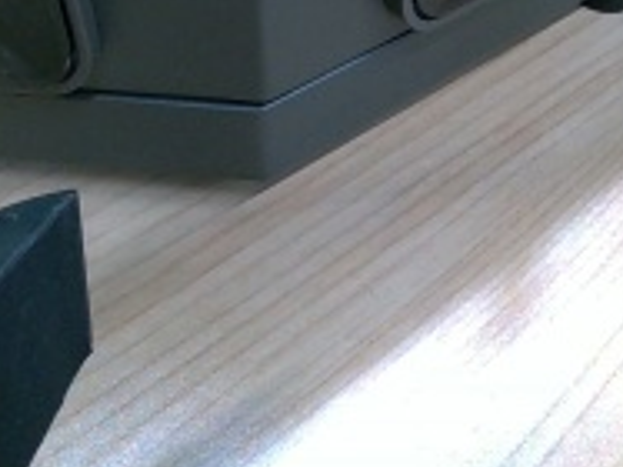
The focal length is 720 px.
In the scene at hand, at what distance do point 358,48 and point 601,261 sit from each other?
61 millimetres

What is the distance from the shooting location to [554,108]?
0.540ft

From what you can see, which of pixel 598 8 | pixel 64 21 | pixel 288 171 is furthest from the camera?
pixel 598 8

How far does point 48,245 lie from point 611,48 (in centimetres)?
15.1

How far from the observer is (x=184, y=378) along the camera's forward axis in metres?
0.121

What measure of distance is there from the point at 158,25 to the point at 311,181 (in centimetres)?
5.0

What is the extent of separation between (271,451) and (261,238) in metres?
0.042

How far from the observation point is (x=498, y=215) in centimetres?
14.4

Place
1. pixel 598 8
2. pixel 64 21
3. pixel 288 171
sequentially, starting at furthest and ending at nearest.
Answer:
pixel 598 8, pixel 288 171, pixel 64 21

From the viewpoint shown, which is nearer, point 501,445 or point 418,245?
point 501,445

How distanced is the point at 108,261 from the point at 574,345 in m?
0.085

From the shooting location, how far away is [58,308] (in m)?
0.086

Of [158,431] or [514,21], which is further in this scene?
[514,21]

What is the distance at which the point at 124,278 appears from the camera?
13.5 centimetres

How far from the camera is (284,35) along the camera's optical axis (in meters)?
0.116

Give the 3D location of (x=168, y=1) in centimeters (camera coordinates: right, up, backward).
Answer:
(-2.2, 3.6, -10.9)

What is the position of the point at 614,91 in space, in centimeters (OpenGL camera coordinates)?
(7.2, 3.4, -16.9)

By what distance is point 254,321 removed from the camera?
12.9cm

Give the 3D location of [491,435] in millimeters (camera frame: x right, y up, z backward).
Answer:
(28, -31, -115)

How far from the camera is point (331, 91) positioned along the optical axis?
0.132 m

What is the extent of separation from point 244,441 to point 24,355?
1.79 inches

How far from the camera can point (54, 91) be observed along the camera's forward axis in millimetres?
118
